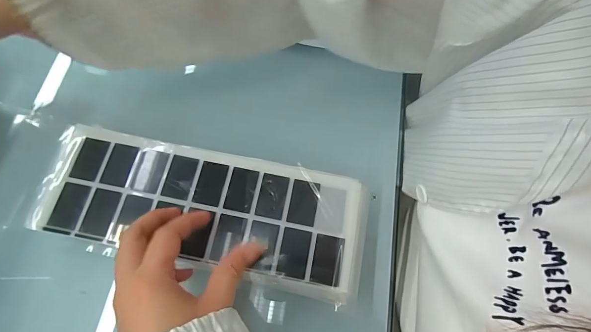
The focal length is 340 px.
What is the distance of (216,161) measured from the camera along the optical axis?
31.5 cm

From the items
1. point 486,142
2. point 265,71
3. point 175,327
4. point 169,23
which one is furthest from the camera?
point 265,71

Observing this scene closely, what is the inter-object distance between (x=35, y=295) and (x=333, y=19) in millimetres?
509

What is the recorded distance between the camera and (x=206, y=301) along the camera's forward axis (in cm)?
21.4

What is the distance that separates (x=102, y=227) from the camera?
0.948 feet

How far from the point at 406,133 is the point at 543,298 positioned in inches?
7.93

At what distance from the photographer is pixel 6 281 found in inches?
15.59

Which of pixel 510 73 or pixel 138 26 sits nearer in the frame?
pixel 510 73

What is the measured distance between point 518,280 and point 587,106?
4.32 inches

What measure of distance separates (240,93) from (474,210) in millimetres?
256

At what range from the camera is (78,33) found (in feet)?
0.85

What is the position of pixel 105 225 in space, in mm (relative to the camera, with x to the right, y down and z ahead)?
(-166, 51, 290)

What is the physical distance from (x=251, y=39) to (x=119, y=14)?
10.4 cm

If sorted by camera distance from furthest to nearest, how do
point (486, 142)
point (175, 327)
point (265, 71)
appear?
point (265, 71) > point (486, 142) > point (175, 327)

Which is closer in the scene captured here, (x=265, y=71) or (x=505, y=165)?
(x=505, y=165)

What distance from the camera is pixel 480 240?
0.800ft

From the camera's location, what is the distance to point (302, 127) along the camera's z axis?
393mm

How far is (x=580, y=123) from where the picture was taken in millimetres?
173

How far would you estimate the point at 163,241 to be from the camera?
231 mm

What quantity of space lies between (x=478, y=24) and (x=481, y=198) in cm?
12.1

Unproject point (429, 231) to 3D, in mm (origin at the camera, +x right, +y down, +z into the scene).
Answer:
(113, 55, 287)

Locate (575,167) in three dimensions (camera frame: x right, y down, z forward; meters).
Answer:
(0.148, 0.001, 0.182)

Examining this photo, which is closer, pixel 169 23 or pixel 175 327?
pixel 175 327
